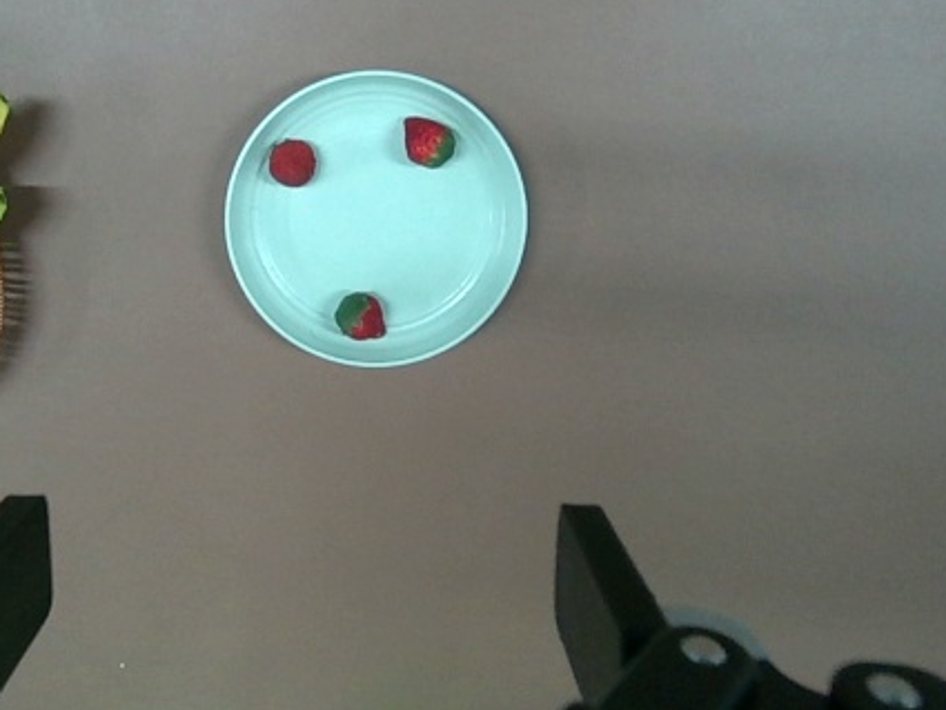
Estimate how much forward motion is left before the fingertips draw level with the mint-green plate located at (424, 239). Give it in cm. Format: JSON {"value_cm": 42.8}
the red strawberry located at (294, 161) relative to the jaws, all three axes please
Give it in cm. Format: JSON Count right and up and forward as positive. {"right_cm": -3.2, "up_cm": 7.0, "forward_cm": 40.2}
The gripper should point straight at the mint-green plate. How far must it move in each in-plane direction, in cm? Format: JSON Count right and up as positive. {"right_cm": 5.4, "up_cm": 1.7}
